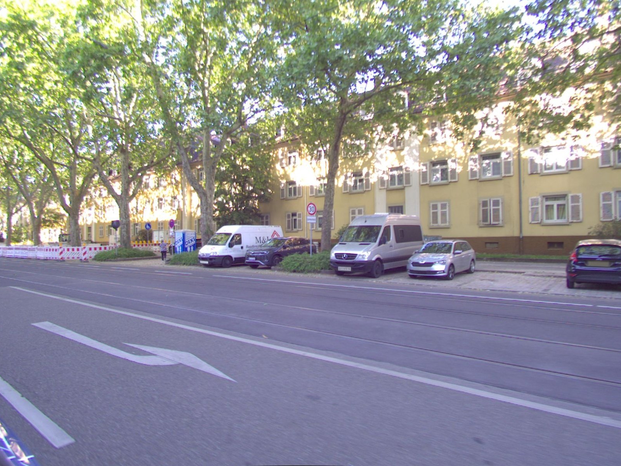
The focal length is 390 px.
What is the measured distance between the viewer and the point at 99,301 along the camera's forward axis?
1005cm

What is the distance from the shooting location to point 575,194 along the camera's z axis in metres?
22.6

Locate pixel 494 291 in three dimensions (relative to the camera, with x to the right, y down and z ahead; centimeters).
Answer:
(576, 179, 1231)

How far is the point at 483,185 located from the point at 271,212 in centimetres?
1899

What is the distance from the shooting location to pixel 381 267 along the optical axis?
622 inches

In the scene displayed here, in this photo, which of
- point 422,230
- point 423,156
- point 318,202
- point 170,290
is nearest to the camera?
point 170,290

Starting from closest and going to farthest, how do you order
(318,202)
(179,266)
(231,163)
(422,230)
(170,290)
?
(170,290) < (422,230) < (179,266) < (318,202) < (231,163)

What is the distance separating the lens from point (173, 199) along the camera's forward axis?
153 ft

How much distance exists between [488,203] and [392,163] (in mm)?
7483

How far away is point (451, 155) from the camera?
88.3 feet

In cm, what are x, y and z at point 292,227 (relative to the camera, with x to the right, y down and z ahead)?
(-171, -49, 3588)

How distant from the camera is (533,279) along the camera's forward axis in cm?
1506

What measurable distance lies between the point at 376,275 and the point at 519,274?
6022 millimetres

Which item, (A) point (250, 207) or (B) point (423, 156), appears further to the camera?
(A) point (250, 207)

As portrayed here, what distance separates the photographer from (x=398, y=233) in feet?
56.6

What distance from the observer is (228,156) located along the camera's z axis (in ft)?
116

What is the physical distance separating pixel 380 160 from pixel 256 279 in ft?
56.5

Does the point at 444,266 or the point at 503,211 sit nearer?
the point at 444,266

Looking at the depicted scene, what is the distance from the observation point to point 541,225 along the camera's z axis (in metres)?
23.6

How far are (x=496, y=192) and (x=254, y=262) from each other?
1636cm

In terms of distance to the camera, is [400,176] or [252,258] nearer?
[252,258]

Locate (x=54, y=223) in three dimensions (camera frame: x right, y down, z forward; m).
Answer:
(-42.98, -1.51, 63.96)

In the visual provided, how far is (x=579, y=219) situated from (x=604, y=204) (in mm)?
1384
